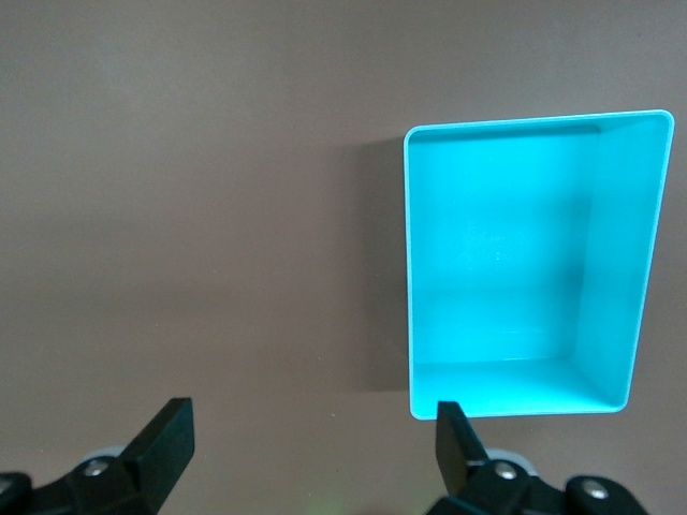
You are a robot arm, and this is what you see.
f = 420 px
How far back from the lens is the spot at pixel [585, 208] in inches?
19.5
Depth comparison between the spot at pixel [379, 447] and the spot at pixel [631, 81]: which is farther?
spot at pixel [379, 447]
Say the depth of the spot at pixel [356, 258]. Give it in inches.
20.5
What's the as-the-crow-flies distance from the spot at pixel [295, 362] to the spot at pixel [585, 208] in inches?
16.3
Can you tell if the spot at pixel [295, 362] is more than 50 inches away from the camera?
No
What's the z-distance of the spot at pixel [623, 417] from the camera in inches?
22.7
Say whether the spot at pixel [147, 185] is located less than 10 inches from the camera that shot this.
No
